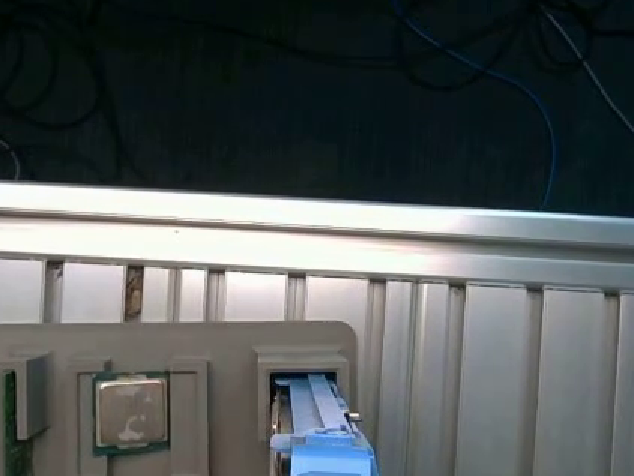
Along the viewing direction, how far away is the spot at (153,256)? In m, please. approx. 0.289 m
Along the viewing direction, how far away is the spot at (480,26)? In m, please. approx. 1.181 m
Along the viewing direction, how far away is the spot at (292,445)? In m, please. approx. 0.136 m
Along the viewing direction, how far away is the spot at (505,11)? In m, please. approx. 1.185 m
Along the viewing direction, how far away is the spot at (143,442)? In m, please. approx. 0.266 m
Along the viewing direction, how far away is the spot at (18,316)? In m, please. approx. 0.281 m
